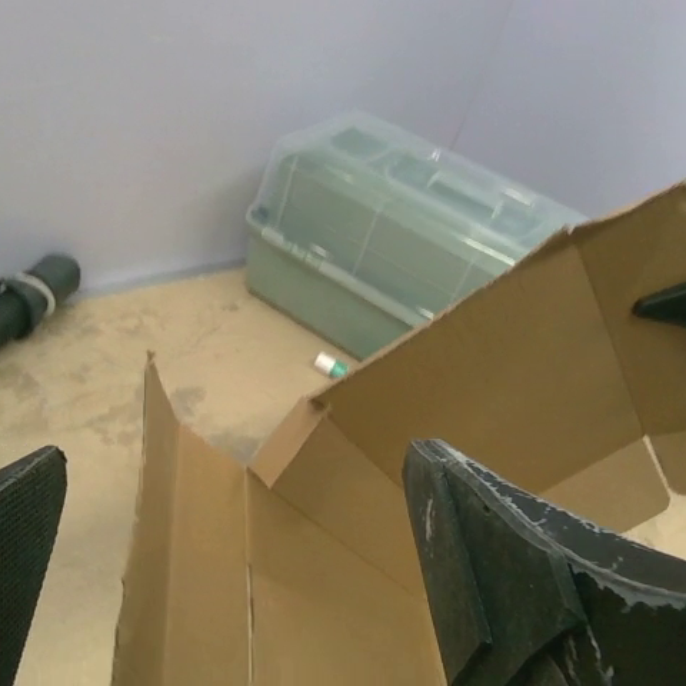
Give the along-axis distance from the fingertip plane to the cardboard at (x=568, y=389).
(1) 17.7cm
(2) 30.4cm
1
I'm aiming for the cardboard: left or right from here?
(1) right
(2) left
1
